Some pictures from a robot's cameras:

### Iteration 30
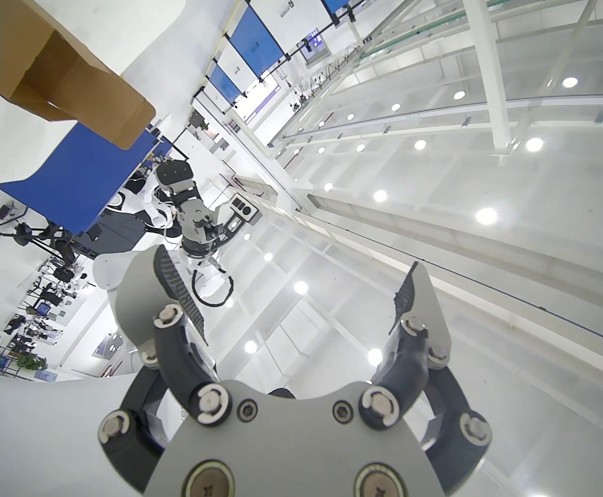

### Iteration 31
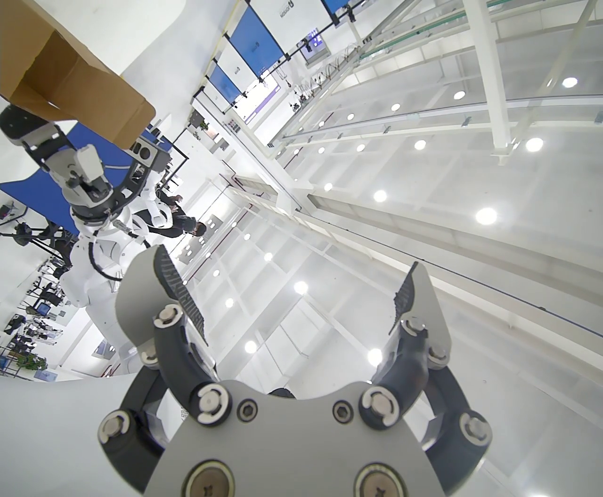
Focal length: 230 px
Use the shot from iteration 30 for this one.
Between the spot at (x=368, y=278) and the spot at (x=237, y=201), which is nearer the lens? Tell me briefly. The spot at (x=237, y=201), by the look of it.
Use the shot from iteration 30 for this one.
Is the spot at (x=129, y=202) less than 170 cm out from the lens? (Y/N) N
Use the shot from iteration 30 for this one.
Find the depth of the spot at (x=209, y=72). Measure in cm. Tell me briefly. Somewhere near 510 cm.
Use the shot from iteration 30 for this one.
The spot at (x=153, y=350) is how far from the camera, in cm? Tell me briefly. Close to 8 cm.
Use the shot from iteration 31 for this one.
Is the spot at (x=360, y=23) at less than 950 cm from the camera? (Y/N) Y
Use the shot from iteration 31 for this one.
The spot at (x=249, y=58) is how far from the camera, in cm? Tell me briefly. That's 424 cm.
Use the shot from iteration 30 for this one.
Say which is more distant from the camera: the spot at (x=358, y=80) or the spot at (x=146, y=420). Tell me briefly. Looks like the spot at (x=358, y=80).
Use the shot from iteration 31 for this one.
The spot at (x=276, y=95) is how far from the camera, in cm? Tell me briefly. Looks like 714 cm.
